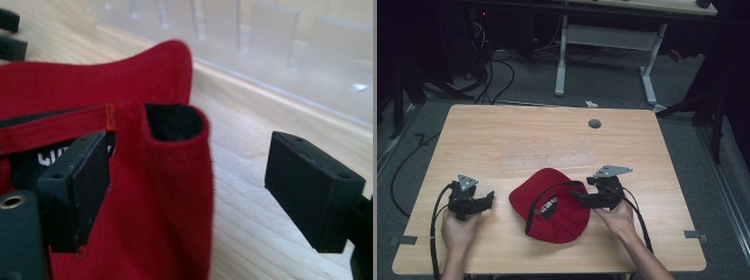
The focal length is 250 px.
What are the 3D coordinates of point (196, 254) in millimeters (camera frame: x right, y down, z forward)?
(5, 57, 127)

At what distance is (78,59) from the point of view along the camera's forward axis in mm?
257

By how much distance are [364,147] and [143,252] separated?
0.524 ft

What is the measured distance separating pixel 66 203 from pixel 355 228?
0.255 feet

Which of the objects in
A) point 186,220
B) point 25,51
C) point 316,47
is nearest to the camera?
point 186,220

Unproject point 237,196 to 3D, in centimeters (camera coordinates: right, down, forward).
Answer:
(3.2, 3.6, 16.6)

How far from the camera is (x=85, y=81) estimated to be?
0.225 metres

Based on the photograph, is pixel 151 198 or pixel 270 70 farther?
pixel 270 70

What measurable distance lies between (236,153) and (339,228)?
4.26 inches

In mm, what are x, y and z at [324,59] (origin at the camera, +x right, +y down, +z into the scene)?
(87, -51, 167)

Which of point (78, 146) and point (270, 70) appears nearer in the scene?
point (78, 146)

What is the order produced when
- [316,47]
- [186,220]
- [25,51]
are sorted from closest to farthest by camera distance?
[186,220], [316,47], [25,51]

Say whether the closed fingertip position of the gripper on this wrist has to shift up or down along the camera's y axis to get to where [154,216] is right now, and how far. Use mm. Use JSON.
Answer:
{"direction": "down", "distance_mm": 42}

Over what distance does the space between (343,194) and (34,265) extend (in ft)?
0.250

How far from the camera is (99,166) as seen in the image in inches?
3.54

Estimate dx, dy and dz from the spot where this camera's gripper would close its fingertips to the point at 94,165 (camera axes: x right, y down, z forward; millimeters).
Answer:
(-32, 2, -27)

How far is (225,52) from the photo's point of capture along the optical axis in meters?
0.211

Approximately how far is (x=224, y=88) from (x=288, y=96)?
50 mm

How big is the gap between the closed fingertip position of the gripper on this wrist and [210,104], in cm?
10.2

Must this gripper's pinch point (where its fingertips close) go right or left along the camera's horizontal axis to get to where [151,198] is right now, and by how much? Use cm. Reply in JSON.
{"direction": "left", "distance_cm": 2.4}

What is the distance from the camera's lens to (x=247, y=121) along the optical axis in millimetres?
195

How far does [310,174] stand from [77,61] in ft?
0.817

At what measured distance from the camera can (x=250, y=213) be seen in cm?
16.0

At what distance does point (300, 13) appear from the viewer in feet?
0.504

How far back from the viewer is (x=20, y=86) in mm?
214

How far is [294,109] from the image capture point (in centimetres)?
19.8
